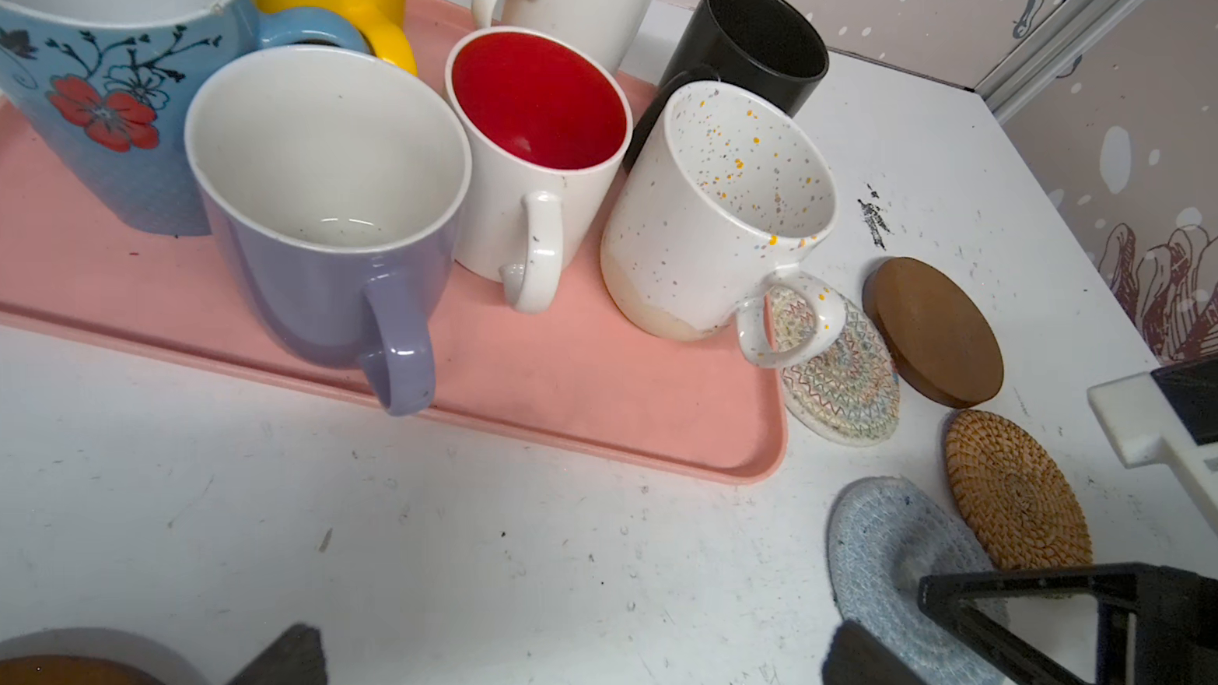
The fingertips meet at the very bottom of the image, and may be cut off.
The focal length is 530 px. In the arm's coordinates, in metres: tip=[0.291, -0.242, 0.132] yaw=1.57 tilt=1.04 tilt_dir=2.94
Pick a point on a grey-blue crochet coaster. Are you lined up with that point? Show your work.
Grey-blue crochet coaster: pixel (893, 537)
Going straight down, the gripper lands at: (457, 669)
Error right in the picture ≈ 0.225 m
Error up in the picture ≈ 0.058 m
Picture right, in the arm's axes = (cos(yaw), sin(yaw)) = (cos(1.57), sin(1.57)) = (0.001, 1.000)
Picture up, in the arm's axes = (-sin(yaw), cos(yaw)) = (-1.000, 0.001)
Move = error right × picture right + error up × picture up = 0.225 × (0.001, 1.000) + 0.058 × (-1.000, 0.001) = (-0.058, 0.225) m
Goal = tip + move = (0.291, -0.242) + (-0.058, 0.225) = (0.233, -0.017) m
Distance to move = √((-0.058)² + 0.225²) = 0.232 m
Lined up (within 0.02 m)? 0.232 ≥ 0.02, so no
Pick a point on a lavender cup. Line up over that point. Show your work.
Lavender cup: pixel (327, 148)
Going straight down, the gripper lands at: (457, 669)
Error right in the picture ≈ -0.080 m
Error up in the picture ≈ 0.174 m
Picture right, in the arm's axes = (cos(yaw), sin(yaw)) = (cos(1.57), sin(1.57)) = (0.001, 1.000)
Picture up, in the arm's axes = (-sin(yaw), cos(yaw)) = (-1.000, 0.001)
Move = error right × picture right + error up × picture up = -0.080 × (0.001, 1.000) + 0.174 × (-1.000, 0.001) = (-0.174, -0.080) m
Goal = tip + move = (0.291, -0.242) + (-0.174, -0.080) = (0.117, -0.322) m
Distance to move = √((-0.174)² + (-0.080)²) = 0.192 m
Lined up already (within 0.02 m)? 0.192 ≥ 0.02, so no
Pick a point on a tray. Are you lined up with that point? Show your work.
Tray: pixel (1, 242)
Going straight down, the gripper lands at: (457, 669)
Error right in the picture ≈ -0.194 m
Error up in the picture ≈ 0.136 m
Picture right, in the arm's axes = (cos(yaw), sin(yaw)) = (cos(1.57), sin(1.57)) = (0.001, 1.000)
Picture up, in the arm's axes = (-sin(yaw), cos(yaw)) = (-1.000, 0.001)
Move = error right × picture right + error up × picture up = -0.194 × (0.001, 1.000) + 0.136 × (-1.000, 0.001) = (-0.136, -0.194) m
Goal = tip + move = (0.291, -0.242) + (-0.136, -0.194) = (0.155, -0.436) m
Distance to move = √((-0.136)² + (-0.194)²) = 0.237 m
Lined up (within 0.02 m)? 0.237 ≥ 0.02, so no
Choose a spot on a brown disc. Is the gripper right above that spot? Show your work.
Brown disc: pixel (924, 313)
Going straight down, the gripper lands at: (457, 669)
Error right in the picture ≈ 0.305 m
Error up in the picture ≈ 0.205 m
Picture right, in the arm's axes = (cos(yaw), sin(yaw)) = (cos(1.57), sin(1.57)) = (0.001, 1.000)
Picture up, in the arm's axes = (-sin(yaw), cos(yaw)) = (-1.000, 0.001)
Move = error right × picture right + error up × picture up = 0.305 × (0.001, 1.000) + 0.205 × (-1.000, 0.001) = (-0.205, 0.305) m
Goal = tip + move = (0.291, -0.242) + (-0.205, 0.305) = (0.086, 0.063) m
Distance to move = √((-0.205)² + 0.305²) = 0.367 m
Lined up (within 0.02 m)? 0.367 ≥ 0.02, so no
